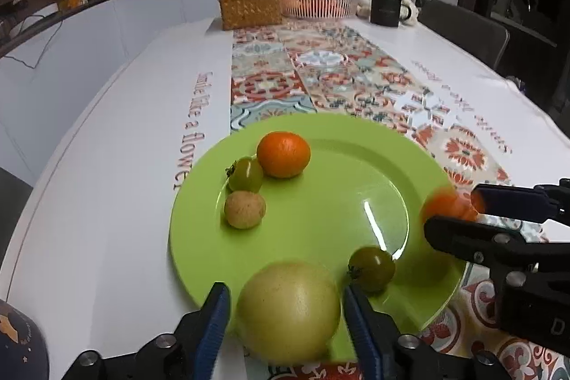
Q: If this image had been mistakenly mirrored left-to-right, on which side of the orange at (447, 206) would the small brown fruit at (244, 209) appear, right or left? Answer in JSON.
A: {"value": "right"}
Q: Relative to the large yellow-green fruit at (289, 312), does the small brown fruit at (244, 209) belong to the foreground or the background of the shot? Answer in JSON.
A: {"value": "the background"}
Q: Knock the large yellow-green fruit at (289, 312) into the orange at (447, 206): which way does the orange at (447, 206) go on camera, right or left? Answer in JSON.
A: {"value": "right"}
